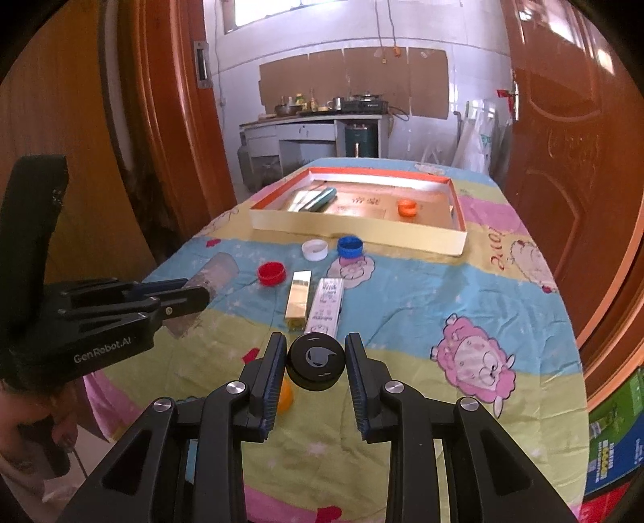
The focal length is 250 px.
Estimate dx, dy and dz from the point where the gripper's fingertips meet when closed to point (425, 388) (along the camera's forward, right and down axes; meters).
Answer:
(0.023, 0.076, 0.044)

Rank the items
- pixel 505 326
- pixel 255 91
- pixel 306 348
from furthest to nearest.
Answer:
pixel 255 91
pixel 505 326
pixel 306 348

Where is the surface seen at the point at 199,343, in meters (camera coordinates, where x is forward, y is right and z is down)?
(0.205, -0.109, 0.063)

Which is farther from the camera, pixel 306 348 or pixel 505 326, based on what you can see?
pixel 505 326

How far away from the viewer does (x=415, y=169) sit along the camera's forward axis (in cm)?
56.8

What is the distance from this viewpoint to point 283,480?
113 mm

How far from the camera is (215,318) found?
22.9cm

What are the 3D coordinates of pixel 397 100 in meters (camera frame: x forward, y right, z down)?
(1.651, 0.684, -1.486)

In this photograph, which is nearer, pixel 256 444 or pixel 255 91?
pixel 256 444

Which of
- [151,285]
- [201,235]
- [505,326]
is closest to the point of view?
[151,285]

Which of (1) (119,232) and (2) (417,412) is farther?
(1) (119,232)

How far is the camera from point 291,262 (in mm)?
287

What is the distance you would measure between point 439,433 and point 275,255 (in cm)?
26.9

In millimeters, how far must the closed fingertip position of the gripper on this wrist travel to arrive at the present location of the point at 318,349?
11

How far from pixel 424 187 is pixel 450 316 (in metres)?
0.321

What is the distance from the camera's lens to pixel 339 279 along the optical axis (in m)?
0.240

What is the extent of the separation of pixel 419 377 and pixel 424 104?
222.7cm

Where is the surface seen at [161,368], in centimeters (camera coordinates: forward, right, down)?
(18.2, -14.2, 8.5)

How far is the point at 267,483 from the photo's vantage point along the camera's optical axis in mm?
111

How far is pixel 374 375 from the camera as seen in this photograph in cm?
8.9

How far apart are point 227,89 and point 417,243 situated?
2967 millimetres

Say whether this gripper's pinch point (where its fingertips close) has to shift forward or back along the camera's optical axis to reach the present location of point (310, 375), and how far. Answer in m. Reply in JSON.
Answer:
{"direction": "back", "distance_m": 0.018}

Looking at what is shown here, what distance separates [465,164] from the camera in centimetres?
120.4

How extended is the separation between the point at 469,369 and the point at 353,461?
0.110 metres

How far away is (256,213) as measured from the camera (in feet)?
1.134

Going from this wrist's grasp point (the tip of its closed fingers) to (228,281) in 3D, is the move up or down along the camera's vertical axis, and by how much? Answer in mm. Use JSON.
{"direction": "up", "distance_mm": 32}

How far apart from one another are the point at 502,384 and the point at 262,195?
492 millimetres
